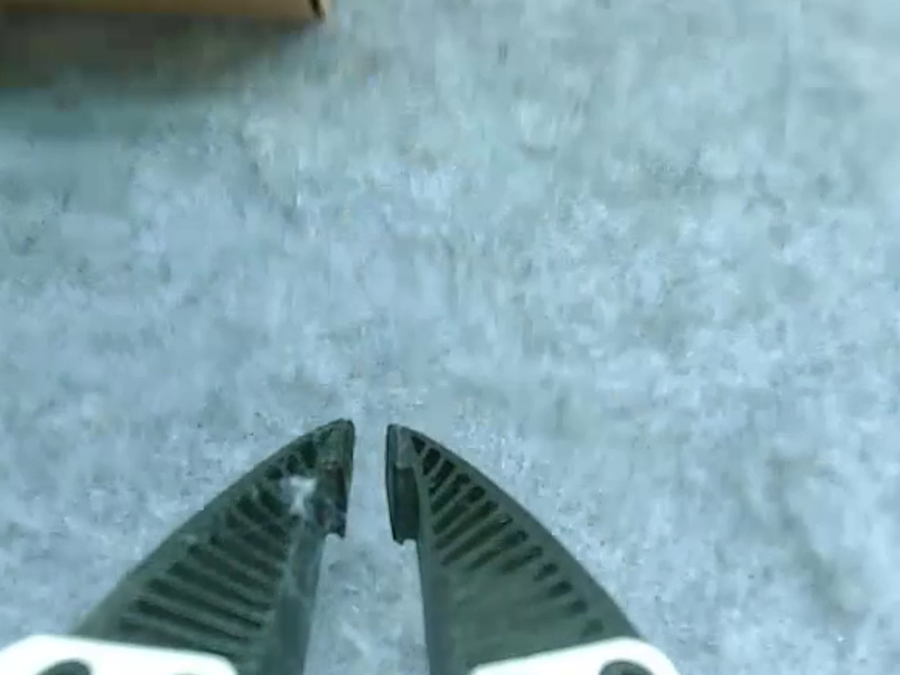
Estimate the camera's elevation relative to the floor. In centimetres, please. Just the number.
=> 13.9
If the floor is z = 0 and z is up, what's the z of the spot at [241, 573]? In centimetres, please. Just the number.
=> 4.3
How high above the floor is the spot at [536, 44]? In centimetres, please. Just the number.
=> 0.0
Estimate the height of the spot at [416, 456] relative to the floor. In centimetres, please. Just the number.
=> 2.4
